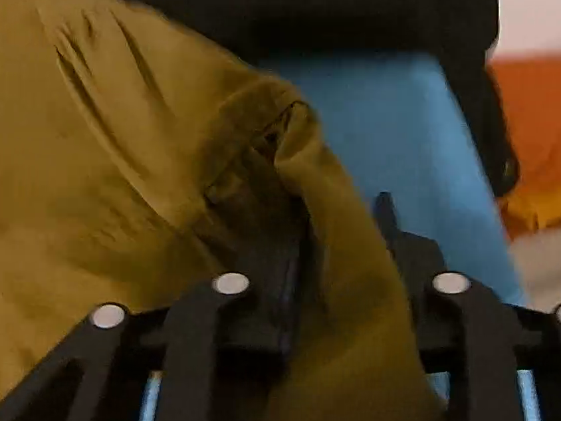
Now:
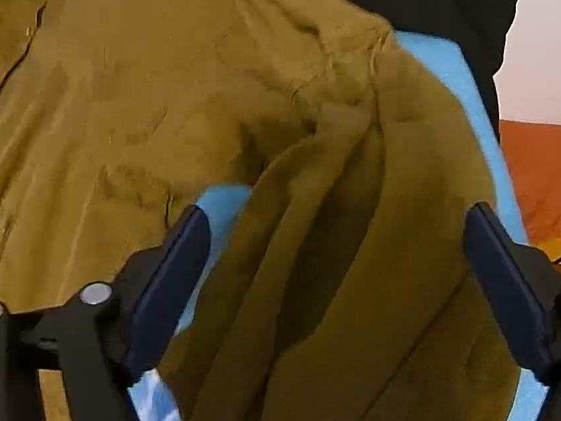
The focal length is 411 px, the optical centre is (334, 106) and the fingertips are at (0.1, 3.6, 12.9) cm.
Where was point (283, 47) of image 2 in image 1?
[175, 140]
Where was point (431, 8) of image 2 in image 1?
out of view
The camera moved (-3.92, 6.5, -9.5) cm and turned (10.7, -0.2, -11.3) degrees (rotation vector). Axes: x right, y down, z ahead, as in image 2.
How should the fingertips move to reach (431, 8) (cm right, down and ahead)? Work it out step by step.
Same point in image 1: out of view, so can't triangulate
Depth ≈ 29.0 cm
Right of the camera ≈ 7.1 cm
Down from the camera ≈ -7.2 cm
Offset = (right, down, depth) - fingertips = (7.1, -7.2, 29.0) - (0.1, 3.6, 12.9) = (7.0, -10.8, 16.1) cm
Would closing now pinch that exact spot? no
